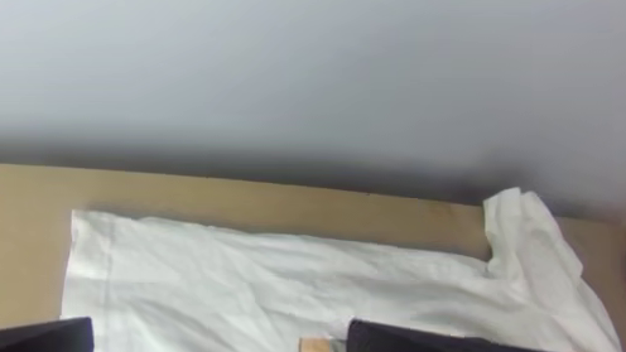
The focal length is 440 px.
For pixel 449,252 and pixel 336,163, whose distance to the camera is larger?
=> Pixel 336,163
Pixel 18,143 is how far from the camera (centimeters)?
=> About 40.6 cm
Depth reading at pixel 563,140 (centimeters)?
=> About 64.8 cm
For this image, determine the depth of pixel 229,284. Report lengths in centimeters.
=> About 30.6 cm
